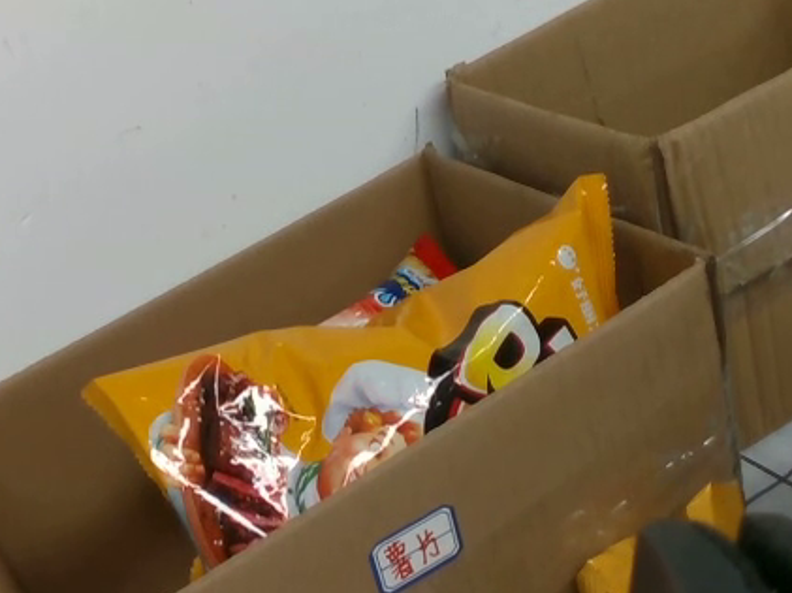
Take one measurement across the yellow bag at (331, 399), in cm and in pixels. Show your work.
Actual size ≈ 21.5 cm
Edges: (151, 474), (614, 282)
Apparent size = √((614 − 151)² + (474 − 282)²) = 501 px
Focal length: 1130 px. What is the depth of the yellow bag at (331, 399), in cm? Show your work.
Depth = focal length × actual size / apparent size = 1130 × 21.5 / 501 = 48.5 cm
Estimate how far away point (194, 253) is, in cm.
60.4
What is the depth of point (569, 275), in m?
0.476
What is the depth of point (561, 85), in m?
0.657
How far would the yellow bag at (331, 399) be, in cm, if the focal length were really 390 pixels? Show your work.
Depth = focal length × actual size / apparent size = 390 × 21.5 / 501 = 16.7 cm
